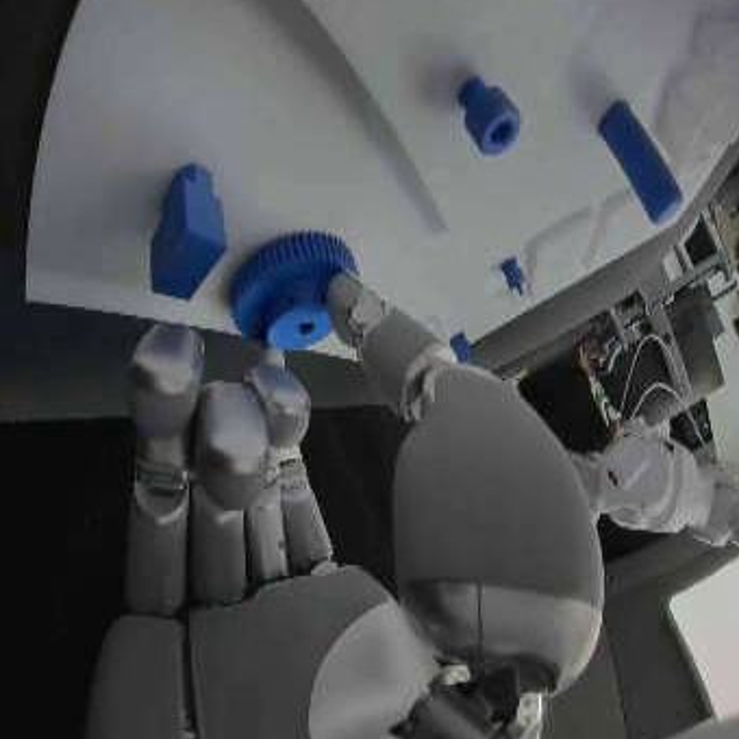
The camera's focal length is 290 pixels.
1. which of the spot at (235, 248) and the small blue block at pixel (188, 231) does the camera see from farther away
the spot at (235, 248)
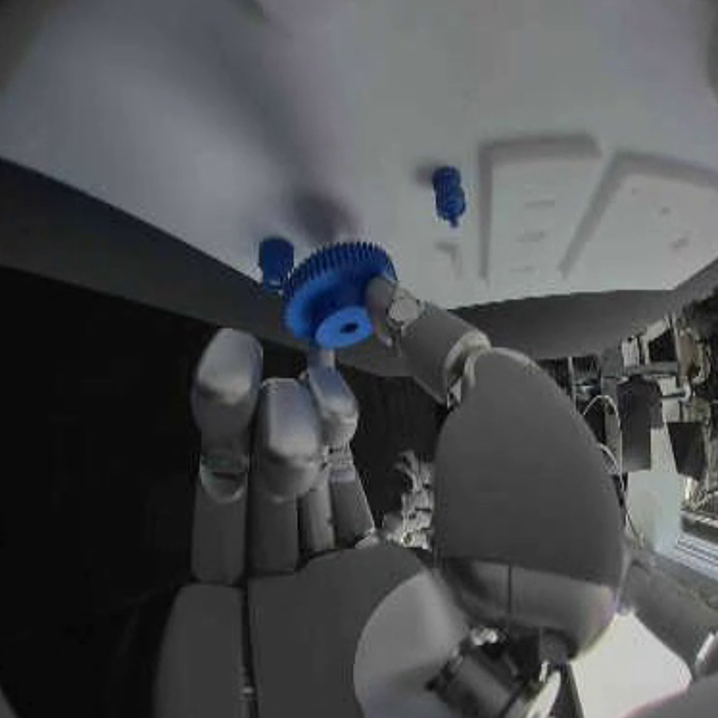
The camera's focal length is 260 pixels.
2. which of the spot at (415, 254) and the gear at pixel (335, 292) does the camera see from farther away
the spot at (415, 254)
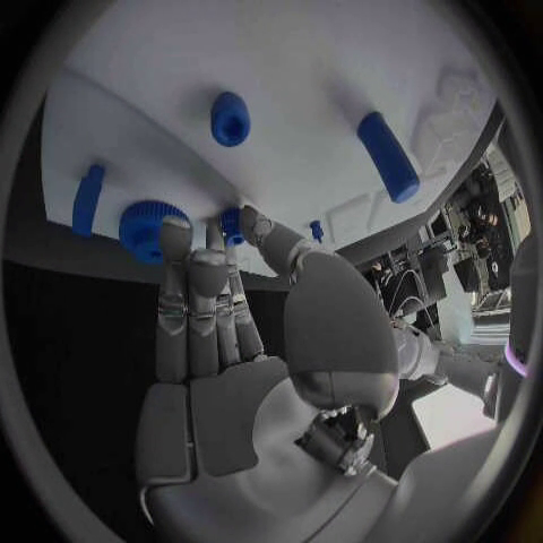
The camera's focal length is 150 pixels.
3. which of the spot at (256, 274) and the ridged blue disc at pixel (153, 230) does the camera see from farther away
the spot at (256, 274)
